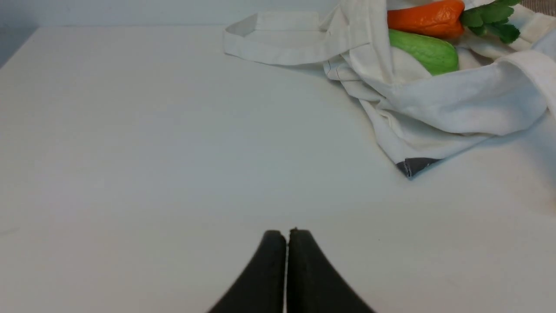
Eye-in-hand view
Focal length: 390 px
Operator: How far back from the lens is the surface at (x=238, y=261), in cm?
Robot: About 26.6 centimeters.
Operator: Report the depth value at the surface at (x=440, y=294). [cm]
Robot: About 25.3 centimeters.
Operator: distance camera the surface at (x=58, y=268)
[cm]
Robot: About 25.7 centimeters.
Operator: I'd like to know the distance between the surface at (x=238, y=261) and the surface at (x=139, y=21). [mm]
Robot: About 392 millimeters.
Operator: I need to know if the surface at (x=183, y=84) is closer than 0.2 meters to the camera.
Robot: No.
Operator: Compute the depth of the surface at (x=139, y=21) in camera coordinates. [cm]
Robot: About 52.1 centimeters.
